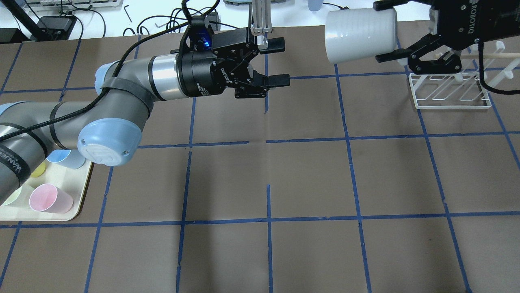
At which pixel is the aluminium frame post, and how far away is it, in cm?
(262, 11), 97.8 cm
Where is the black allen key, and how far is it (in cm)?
(124, 7), 129.0 cm
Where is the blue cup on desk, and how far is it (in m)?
(314, 5), 1.189 m
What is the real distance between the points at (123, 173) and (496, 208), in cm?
106.4
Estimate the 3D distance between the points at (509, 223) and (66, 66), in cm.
149.9
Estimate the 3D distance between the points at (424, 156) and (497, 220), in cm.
23.7
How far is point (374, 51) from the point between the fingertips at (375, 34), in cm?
2.4
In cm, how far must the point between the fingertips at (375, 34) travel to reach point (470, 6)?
10.8
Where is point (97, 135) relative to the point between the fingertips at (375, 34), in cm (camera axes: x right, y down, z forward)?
-37.5, 13.6, 0.4
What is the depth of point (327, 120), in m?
0.904
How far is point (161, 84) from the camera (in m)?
0.459
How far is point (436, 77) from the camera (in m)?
0.941
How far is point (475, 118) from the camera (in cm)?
87.8
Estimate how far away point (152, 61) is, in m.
0.461
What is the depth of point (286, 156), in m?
0.862
